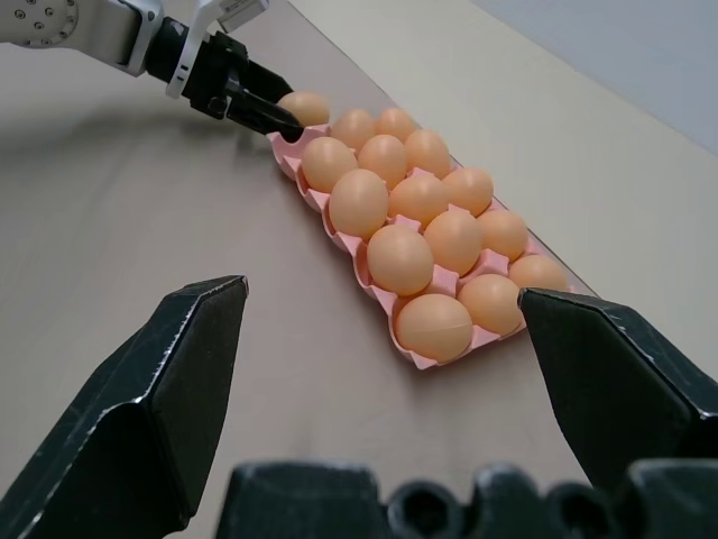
The spot at pixel <522, 279> and the spot at pixel <322, 238> differ in depth, and the closer of them is the spot at pixel <522, 279>.
The spot at pixel <353, 396> and the spot at pixel <154, 67> differ in depth, and the closer of them is the spot at pixel <353, 396>.
The spot at pixel <17, 27> and the spot at pixel <162, 162> differ in depth, and the closer of them is the spot at pixel <17, 27>.
